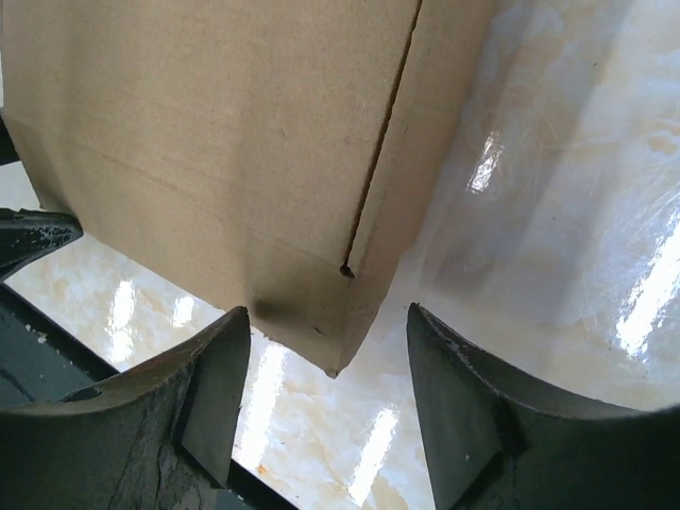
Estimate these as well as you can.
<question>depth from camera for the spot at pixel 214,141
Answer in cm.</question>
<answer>12.8 centimeters.</answer>
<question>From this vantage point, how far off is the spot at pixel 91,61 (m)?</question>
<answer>0.148 meters.</answer>
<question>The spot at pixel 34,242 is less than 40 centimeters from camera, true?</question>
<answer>Yes.</answer>
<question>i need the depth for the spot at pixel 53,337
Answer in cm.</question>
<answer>30.6 centimeters.</answer>
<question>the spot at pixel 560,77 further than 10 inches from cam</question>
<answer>No.</answer>
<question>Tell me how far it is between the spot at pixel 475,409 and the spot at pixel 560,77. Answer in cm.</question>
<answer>10.4 centimeters.</answer>
